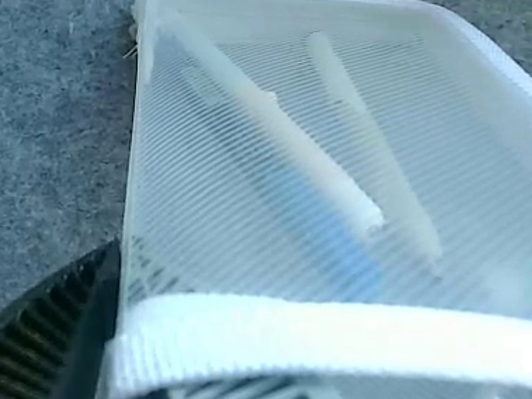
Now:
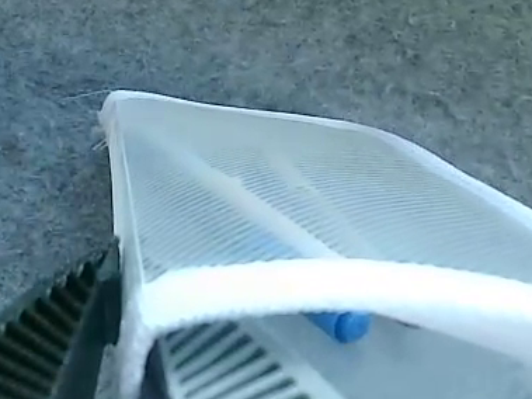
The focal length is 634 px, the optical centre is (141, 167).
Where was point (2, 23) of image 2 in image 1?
out of view
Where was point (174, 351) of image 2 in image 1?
moved
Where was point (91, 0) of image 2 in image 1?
out of view
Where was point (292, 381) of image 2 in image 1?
on the gripper
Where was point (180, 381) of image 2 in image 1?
moved
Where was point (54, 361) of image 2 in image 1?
on the gripper
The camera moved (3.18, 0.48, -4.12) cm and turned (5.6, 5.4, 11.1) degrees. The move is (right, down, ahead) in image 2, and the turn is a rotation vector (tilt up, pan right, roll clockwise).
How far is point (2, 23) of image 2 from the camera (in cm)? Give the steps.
Match in image 1: out of view, so can't triangulate
Depth ≈ 33.1 cm
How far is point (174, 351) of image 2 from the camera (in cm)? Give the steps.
Match in image 1: it moved, so can't triangulate
Depth ≈ 10.0 cm
